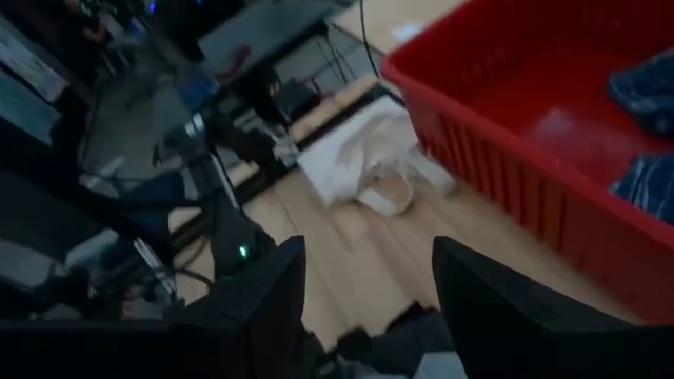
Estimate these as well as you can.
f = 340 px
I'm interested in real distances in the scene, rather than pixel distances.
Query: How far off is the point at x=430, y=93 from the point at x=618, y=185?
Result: The segment joining the point at x=618, y=185 and the point at x=430, y=93 has a length of 0.300 m.
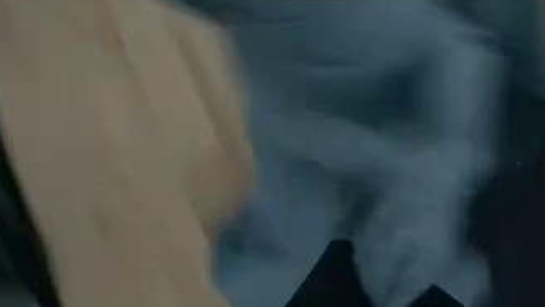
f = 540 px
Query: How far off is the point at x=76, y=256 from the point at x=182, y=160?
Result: The segment joining the point at x=182, y=160 and the point at x=76, y=256 has a length of 0.132 m.
